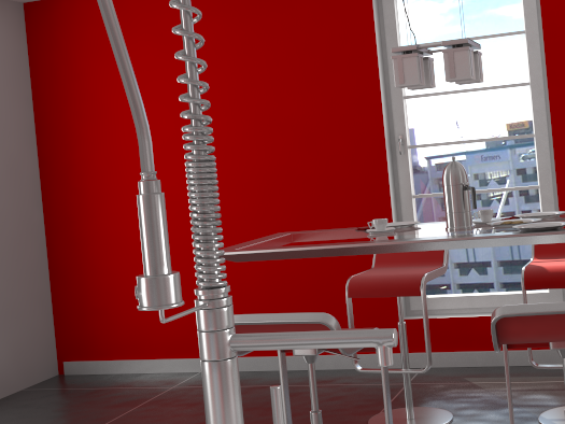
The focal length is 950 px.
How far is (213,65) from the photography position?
20.3 ft

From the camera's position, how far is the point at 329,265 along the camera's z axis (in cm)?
602

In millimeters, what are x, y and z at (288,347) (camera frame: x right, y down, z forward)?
(7, 144, 1026)

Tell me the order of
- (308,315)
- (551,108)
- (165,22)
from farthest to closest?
(165,22), (551,108), (308,315)

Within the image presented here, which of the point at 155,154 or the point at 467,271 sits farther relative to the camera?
the point at 155,154

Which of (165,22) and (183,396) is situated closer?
(183,396)

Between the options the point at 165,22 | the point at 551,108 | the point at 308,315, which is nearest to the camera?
the point at 308,315

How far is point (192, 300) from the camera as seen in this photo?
251 inches

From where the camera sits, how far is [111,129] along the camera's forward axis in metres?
6.50

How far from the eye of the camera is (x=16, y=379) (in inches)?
251

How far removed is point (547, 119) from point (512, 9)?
696 millimetres

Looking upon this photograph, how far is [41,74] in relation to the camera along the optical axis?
21.9 ft

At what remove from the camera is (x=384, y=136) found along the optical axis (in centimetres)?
582

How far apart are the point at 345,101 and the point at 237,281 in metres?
1.37

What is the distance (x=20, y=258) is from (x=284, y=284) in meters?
1.80

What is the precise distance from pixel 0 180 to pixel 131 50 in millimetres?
1209

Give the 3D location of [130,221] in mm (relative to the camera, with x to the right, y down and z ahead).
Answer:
(-1019, 59, 6506)

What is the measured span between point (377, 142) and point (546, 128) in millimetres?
1019

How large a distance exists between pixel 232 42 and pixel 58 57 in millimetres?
1307

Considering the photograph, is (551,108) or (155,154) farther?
(155,154)

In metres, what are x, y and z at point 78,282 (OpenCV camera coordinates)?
(-1.40, 0.48, 6.69)

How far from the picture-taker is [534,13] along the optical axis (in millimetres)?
5542

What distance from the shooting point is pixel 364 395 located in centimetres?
532
